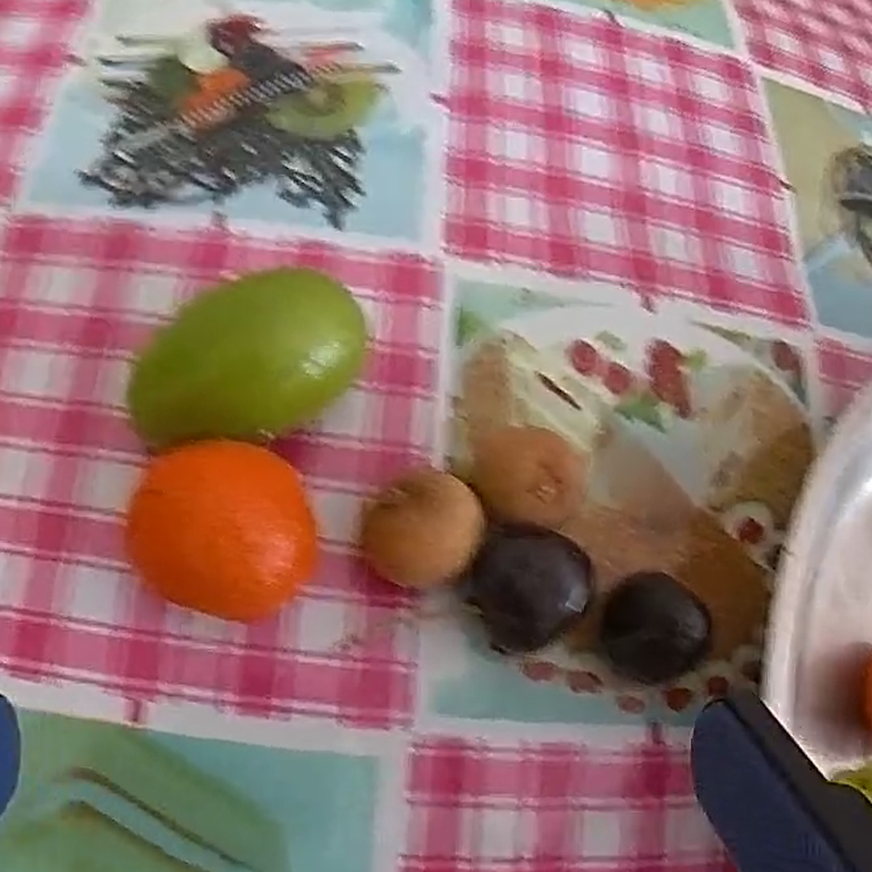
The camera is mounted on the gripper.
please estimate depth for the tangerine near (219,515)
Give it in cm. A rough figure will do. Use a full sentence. The camera is separated from the tangerine near (219,515) by 15 cm.
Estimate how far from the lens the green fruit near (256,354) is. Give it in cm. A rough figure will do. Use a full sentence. Along the camera's viewing axis, the green fruit near (256,354) is 17 cm out.
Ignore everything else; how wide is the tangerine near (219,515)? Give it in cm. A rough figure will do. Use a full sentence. The tangerine near (219,515) measures 4 cm across.
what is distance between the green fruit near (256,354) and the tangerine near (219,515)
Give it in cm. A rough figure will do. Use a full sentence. distance from the green fruit near (256,354) to the tangerine near (219,515) is roughly 4 cm
